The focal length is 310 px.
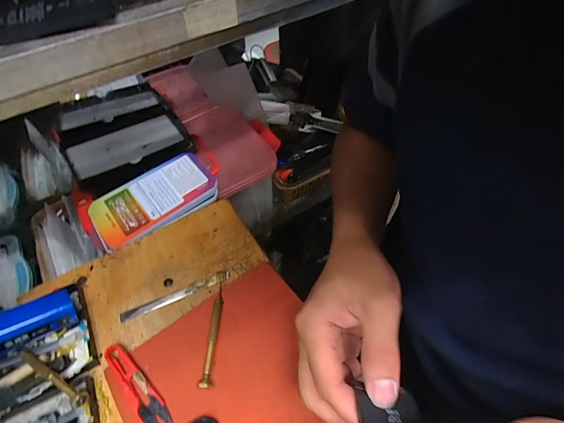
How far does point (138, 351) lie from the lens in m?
0.31

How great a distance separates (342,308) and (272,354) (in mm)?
124

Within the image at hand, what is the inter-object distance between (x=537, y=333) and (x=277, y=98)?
1.932ft

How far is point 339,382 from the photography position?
7.65 inches

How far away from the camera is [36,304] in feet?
1.01

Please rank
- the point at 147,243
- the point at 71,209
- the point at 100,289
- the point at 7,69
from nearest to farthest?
the point at 7,69, the point at 100,289, the point at 147,243, the point at 71,209

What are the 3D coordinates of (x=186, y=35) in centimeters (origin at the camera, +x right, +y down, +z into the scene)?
(-8.4, -15.2, 28.2)

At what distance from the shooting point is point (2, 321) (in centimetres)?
28.3

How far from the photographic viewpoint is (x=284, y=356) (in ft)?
0.99

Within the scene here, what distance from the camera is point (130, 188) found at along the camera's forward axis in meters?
0.46

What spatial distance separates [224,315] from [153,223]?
18.1 cm

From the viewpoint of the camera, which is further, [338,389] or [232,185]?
[232,185]

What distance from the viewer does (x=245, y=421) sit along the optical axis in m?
0.27

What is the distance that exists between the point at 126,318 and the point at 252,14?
335mm

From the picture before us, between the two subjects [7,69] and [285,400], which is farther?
[285,400]

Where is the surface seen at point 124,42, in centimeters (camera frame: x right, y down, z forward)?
(-12.8, -13.5, 25.9)

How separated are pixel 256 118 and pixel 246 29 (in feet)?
1.03

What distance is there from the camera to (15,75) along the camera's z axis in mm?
232

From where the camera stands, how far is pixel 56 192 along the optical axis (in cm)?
55.2

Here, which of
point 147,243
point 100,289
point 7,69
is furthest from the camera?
point 147,243

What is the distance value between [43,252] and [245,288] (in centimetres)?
37.4

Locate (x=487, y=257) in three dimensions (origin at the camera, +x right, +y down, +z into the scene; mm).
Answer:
(177, 41, 272)

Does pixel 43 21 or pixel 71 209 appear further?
pixel 71 209
